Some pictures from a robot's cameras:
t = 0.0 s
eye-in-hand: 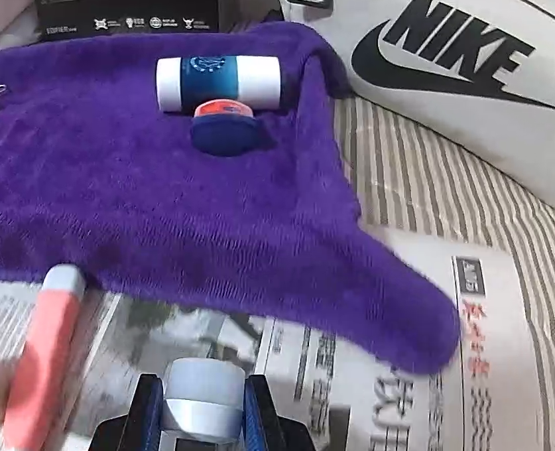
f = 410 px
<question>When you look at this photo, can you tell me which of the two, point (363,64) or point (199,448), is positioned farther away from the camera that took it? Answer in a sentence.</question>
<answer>Comparing how far point (363,64) and point (199,448) are from the camera, the farther is point (363,64).</answer>
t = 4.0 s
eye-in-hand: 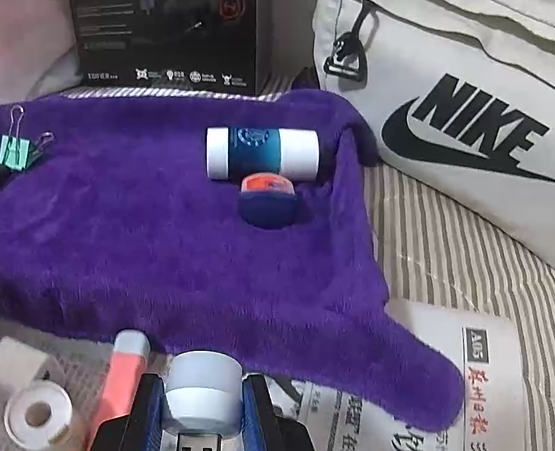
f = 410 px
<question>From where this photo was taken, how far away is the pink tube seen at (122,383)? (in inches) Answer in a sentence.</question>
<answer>The camera is separated from the pink tube seen at (122,383) by 6.2 in.</answer>
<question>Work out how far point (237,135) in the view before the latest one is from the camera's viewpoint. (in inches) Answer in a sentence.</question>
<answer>The scene depth at point (237,135) in the view before the latest one is 8.5 in.</answer>
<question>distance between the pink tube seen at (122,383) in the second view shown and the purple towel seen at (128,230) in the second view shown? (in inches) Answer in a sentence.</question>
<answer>distance from the pink tube seen at (122,383) in the second view shown to the purple towel seen at (128,230) in the second view shown is roughly 4.3 in</answer>
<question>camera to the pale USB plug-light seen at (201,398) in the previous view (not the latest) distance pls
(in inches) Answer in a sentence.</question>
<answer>The distance from the camera to the pale USB plug-light seen at (201,398) in the previous view (not the latest) comes out to 3.9 in.</answer>
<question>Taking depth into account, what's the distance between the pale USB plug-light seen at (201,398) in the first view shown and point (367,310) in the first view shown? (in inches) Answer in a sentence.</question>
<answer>distance from the pale USB plug-light seen at (201,398) in the first view shown to point (367,310) in the first view shown is roughly 2.6 in</answer>
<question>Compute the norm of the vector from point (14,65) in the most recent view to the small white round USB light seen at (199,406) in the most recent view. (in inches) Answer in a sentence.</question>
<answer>Measured in 3D, the distance from point (14,65) in the most recent view to the small white round USB light seen at (199,406) in the most recent view is 17.5 in.</answer>
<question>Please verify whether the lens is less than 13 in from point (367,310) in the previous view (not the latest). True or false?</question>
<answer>true</answer>
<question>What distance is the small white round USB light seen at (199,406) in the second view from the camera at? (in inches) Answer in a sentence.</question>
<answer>The camera is separated from the small white round USB light seen at (199,406) in the second view by 3.8 in.</answer>
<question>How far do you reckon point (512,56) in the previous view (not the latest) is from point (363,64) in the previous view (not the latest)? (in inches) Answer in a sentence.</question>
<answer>distance from point (512,56) in the previous view (not the latest) to point (363,64) in the previous view (not the latest) is roughly 4.2 in</answer>
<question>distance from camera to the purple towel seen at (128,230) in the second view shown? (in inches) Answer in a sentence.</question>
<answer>By my estimate, the purple towel seen at (128,230) in the second view shown is 9.5 in from the camera.</answer>
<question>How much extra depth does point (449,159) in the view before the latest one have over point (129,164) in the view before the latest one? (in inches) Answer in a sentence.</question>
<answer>The offset in depth of point (449,159) in the view before the latest one relative to point (129,164) in the view before the latest one is 1.8 in.</answer>
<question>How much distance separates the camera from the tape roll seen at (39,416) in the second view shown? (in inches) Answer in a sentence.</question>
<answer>Along the camera's viewing axis, the tape roll seen at (39,416) in the second view shown is 4.9 in out.</answer>
